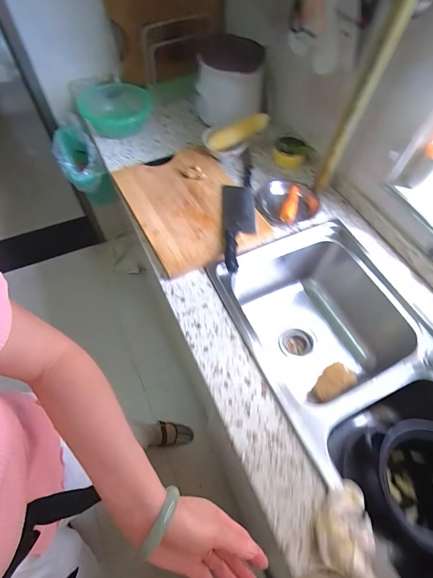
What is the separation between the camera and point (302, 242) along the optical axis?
78.3 centimetres

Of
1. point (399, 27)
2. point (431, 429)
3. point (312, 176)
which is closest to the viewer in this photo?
point (399, 27)

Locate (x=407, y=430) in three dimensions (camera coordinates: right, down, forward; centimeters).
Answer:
(36.9, 27.4, 57.6)

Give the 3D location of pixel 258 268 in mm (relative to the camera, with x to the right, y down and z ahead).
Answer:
(115, -57, 809)

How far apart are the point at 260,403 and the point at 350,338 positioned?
398 mm

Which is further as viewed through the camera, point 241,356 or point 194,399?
point 194,399

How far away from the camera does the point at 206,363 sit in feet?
1.957

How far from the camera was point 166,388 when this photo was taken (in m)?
1.355

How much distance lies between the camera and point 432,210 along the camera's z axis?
2.483 feet

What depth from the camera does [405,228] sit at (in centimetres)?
73.4

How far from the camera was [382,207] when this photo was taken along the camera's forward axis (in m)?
0.767

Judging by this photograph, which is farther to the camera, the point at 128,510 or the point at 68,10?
the point at 68,10

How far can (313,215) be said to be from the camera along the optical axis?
0.806 meters

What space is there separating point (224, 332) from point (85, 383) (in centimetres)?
33.2

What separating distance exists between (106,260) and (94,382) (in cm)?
141.1

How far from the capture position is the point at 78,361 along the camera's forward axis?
0.364m

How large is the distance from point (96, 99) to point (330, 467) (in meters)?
1.242

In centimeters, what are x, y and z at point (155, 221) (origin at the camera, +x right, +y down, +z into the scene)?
(-15.3, -16.9, 75.1)

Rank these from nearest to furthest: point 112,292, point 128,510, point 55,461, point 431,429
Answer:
point 128,510 < point 55,461 < point 431,429 < point 112,292

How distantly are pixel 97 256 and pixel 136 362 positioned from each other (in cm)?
66.0

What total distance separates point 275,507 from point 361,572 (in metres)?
0.132

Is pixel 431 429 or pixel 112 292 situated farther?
pixel 112 292

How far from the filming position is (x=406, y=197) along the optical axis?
0.749 m
